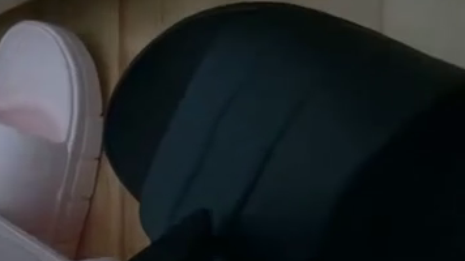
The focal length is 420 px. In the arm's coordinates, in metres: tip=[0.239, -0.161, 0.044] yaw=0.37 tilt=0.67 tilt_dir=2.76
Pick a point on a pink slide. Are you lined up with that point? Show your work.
Pink slide: at (16, 146)
Going straight down, the gripper lands at: (288, 235)
Offset right in the image ≈ -0.156 m
Offset up in the image ≈ 0.035 m
Image right, in the arm's axes = (cos(yaw), sin(yaw)) = (cos(0.37), sin(0.37)) = (0.932, 0.362)
Image up, in the arm's axes = (-sin(yaw), cos(yaw)) = (-0.362, 0.932)
Move = offset right · image right + offset up · image up = -0.156 · (0.932, 0.362) + 0.035 · (-0.362, 0.932) = (-0.158, -0.024) m
New position = tip + move = (0.239, -0.161) + (-0.158, -0.024) = (0.081, -0.185) m
Distance to move = √((-0.158)² + (-0.024)²) = 0.160 m
Lined up (within 0.02 m)? 0.160 ≥ 0.02, so no
